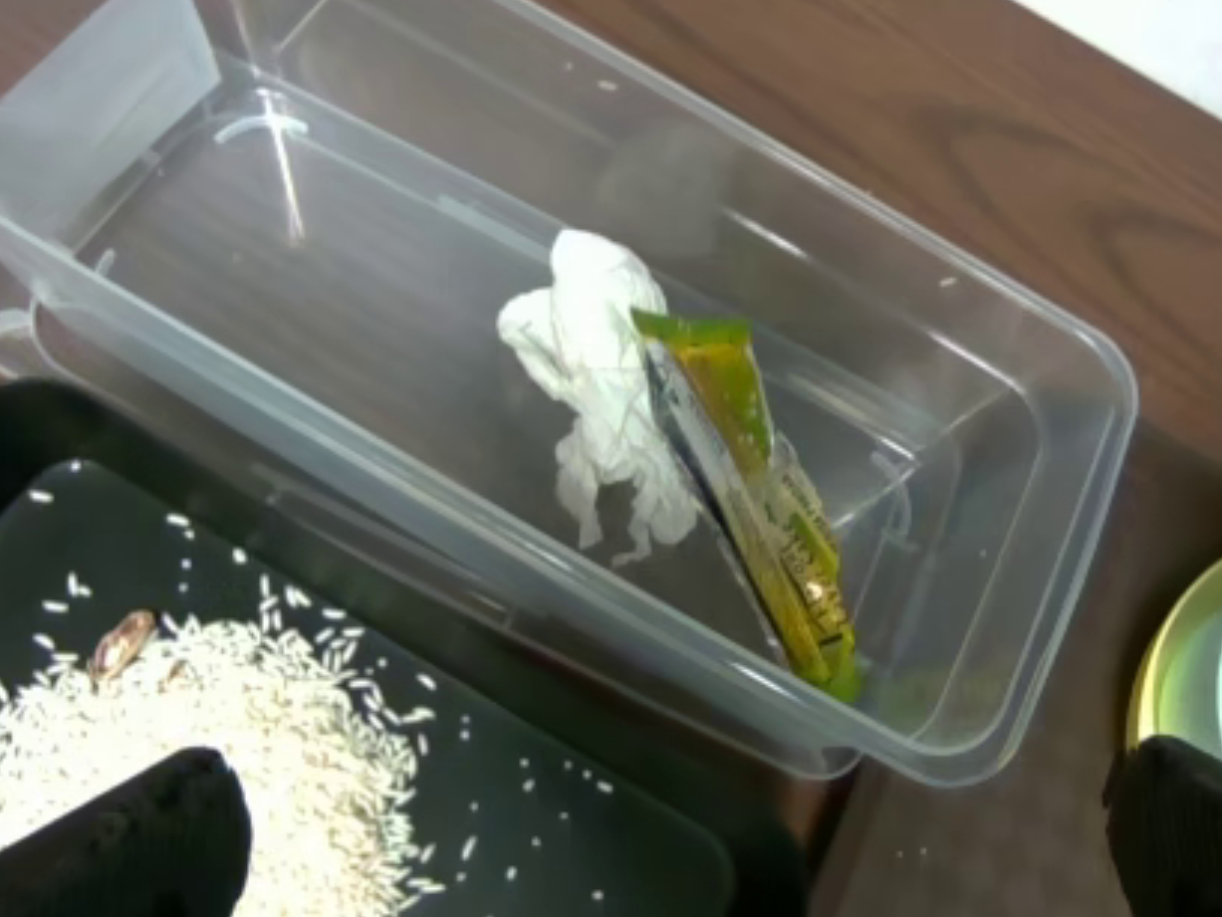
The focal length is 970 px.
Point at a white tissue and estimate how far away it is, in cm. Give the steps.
Location: (566, 330)
Edge pixels: (556, 243), (661, 542)
Span in the image = √((661 − 556)² + (542 − 243)²) = 317 px
True span ≈ 10.3 cm
Depth = focal length × true span / span in the image = 970 × 10.3 / 317 = 31.5 cm
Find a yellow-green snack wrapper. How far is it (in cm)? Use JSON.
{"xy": [700, 362], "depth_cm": 31.0}
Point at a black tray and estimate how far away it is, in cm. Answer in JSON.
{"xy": [667, 843], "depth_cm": 29.7}
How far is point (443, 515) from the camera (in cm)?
22.3
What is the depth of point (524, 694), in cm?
29.9
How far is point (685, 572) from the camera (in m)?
0.32
